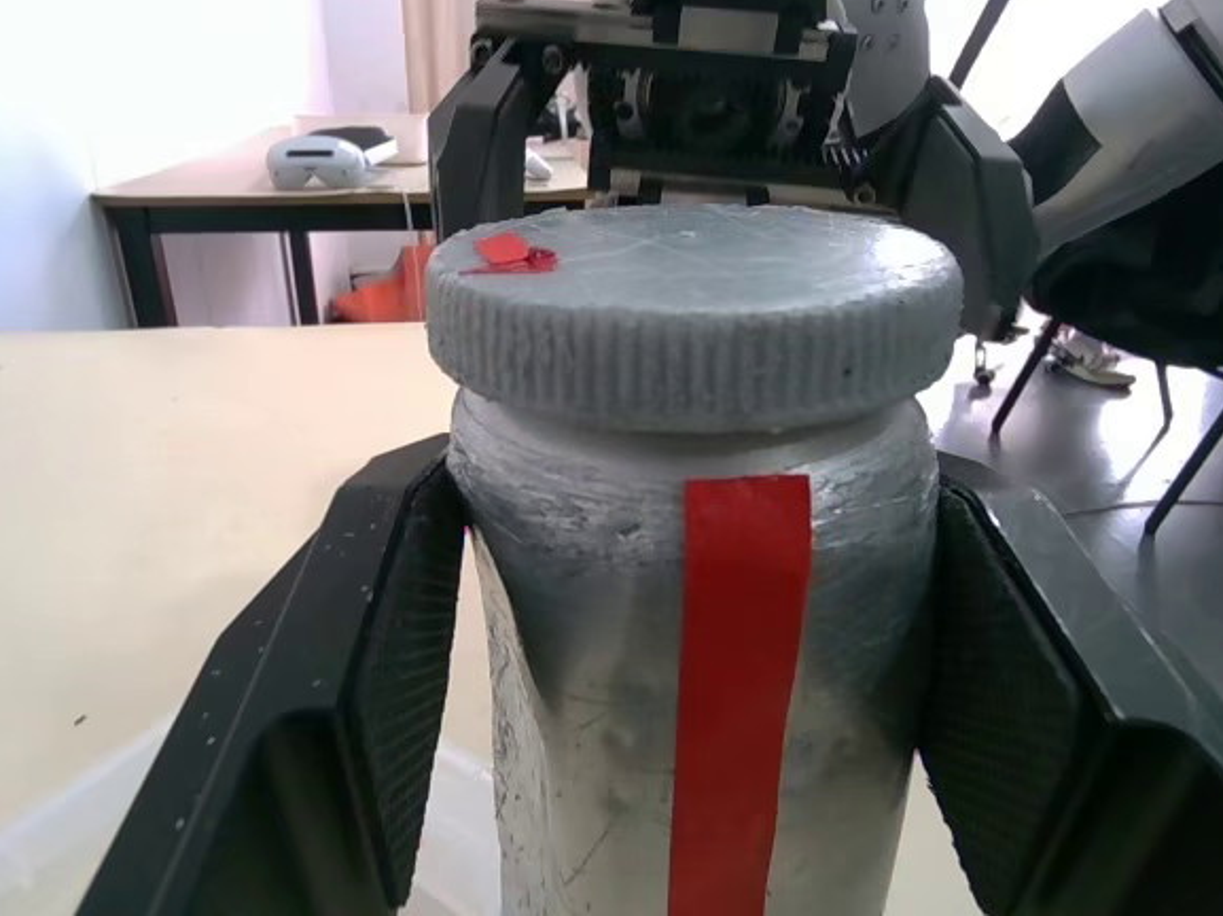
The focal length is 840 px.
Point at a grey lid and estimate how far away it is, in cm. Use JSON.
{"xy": [677, 316], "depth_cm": 6.2}
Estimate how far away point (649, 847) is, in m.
0.079
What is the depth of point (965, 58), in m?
0.276
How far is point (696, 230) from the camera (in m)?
0.091
